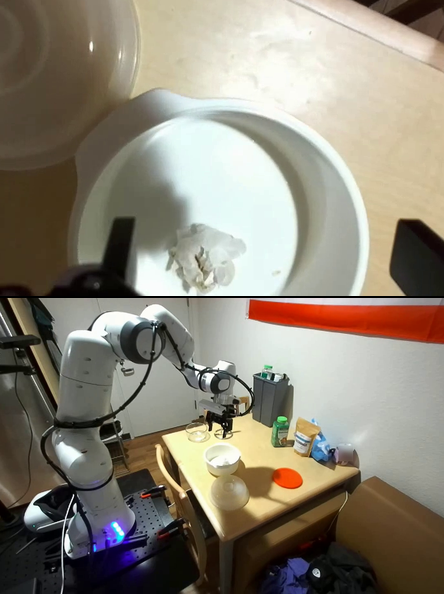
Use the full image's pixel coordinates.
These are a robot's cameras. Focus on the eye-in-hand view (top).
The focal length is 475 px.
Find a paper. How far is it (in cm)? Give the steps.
Pixel: (206, 256)
Opposite edges: (171, 246), (234, 275)
Size in the image = √((234 - 171)² + (275 - 246)²) = 69 px
True size ≈ 6.1 cm
Distance = focal length × true size / size in the image = 475 × 6.1 / 69 = 42.0 cm
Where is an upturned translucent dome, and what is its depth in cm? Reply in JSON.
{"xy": [2, 58], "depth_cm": 33.6}
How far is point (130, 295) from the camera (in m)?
0.110
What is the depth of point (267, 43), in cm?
39.3
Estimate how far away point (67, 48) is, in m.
0.343
